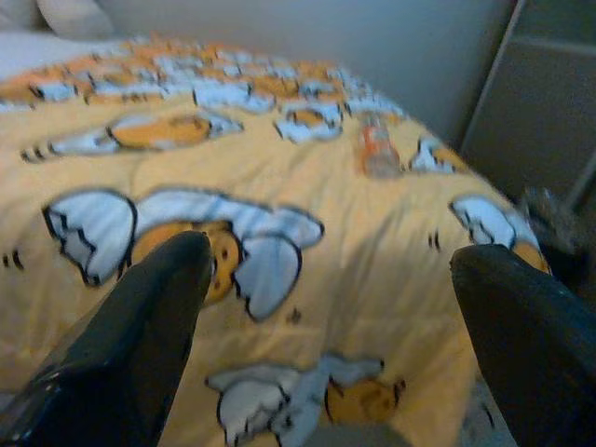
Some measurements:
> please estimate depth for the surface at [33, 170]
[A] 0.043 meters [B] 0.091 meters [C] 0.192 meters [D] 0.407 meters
D
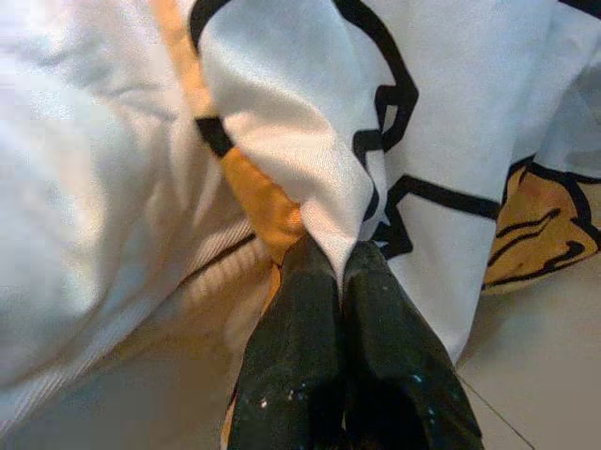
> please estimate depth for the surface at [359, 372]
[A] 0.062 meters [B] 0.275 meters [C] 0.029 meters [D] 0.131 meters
A
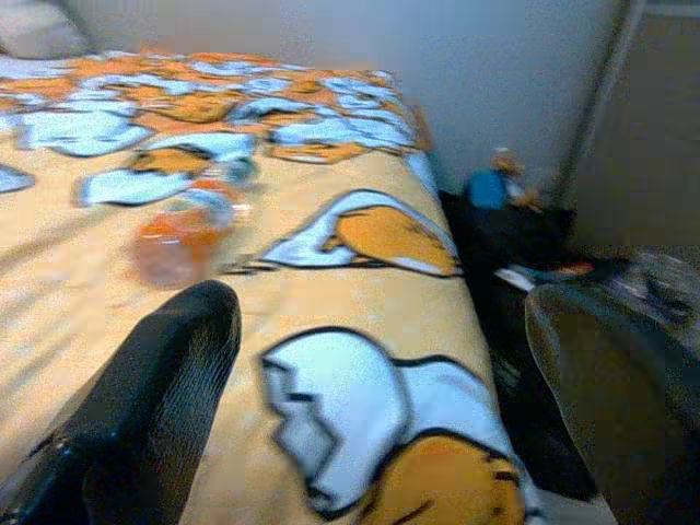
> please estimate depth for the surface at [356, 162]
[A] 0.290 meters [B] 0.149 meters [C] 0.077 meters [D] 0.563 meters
D
